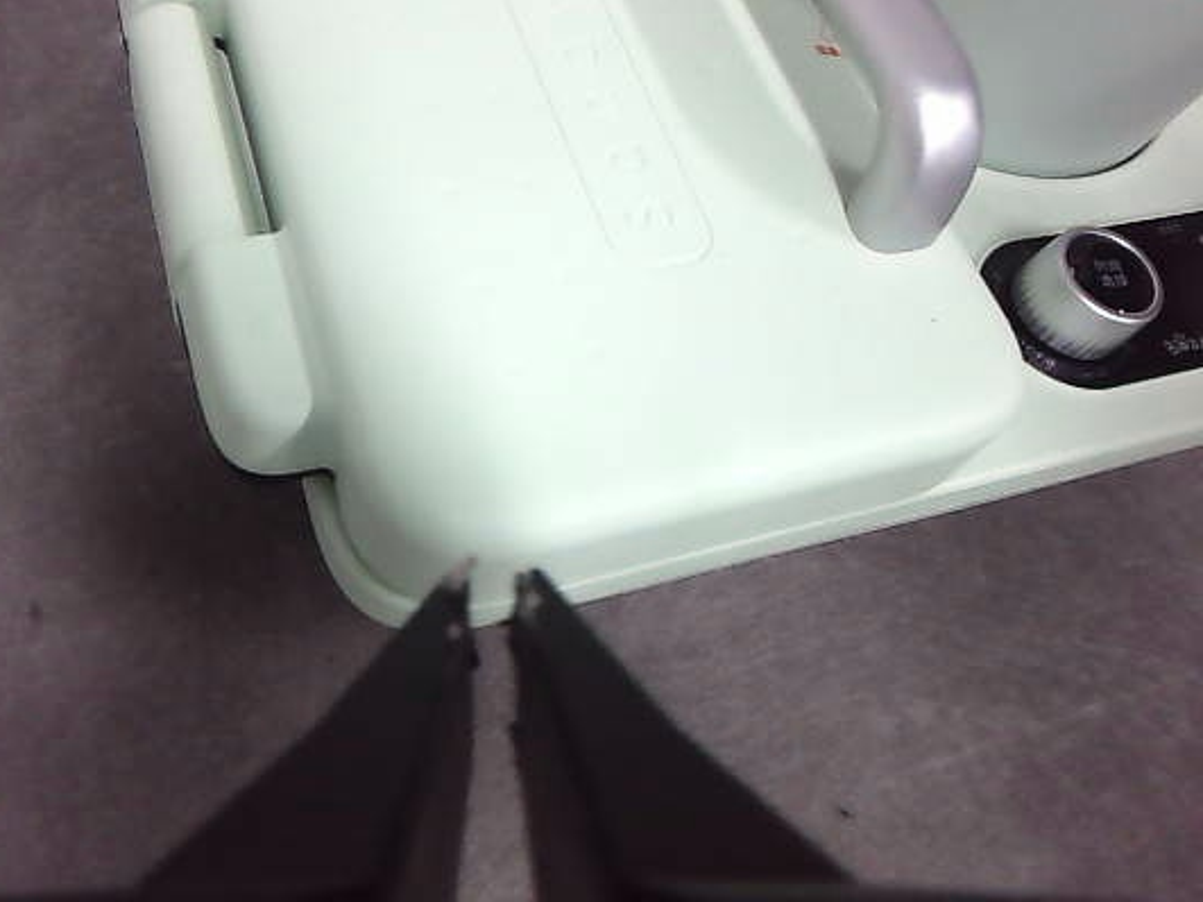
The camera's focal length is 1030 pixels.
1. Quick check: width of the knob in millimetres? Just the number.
39
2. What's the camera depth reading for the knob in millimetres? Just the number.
283
